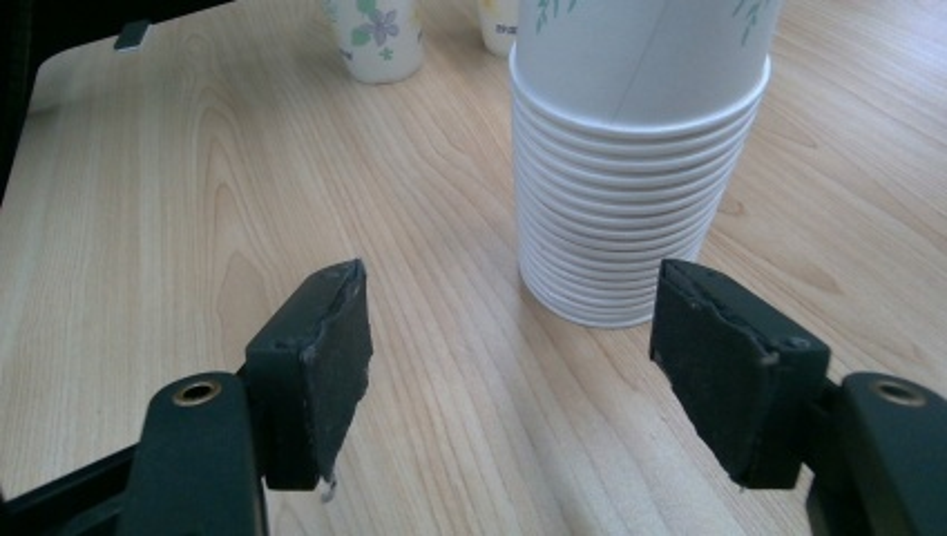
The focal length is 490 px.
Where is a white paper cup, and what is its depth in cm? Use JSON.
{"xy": [376, 25], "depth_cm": 28.9}
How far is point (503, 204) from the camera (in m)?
0.24
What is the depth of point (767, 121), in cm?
26.0
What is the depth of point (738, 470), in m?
0.07
